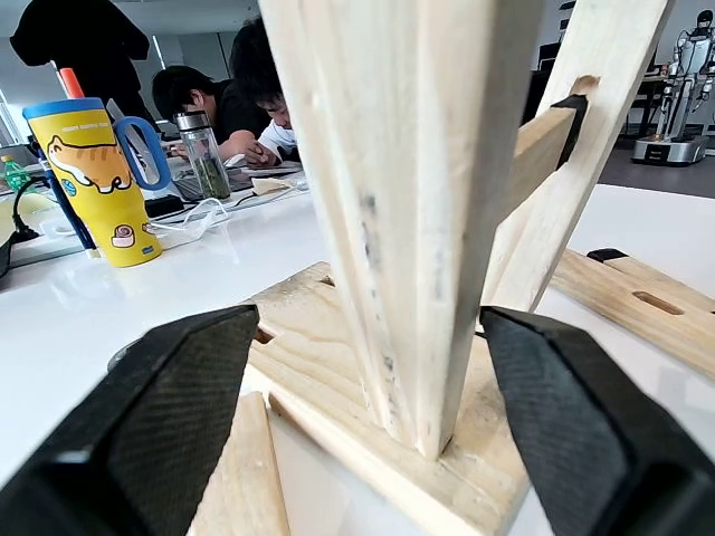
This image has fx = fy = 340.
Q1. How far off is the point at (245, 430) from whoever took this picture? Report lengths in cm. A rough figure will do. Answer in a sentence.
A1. From the lens, the point at (245, 430) is about 17 centimeters away.

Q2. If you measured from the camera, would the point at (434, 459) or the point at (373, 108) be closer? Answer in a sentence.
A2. Weighing the point at (434, 459) against the point at (373, 108) for camera distance, the nearer is the point at (373, 108).

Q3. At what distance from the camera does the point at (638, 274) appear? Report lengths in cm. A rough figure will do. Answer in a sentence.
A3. By my estimate, the point at (638, 274) is 28 centimeters from the camera.

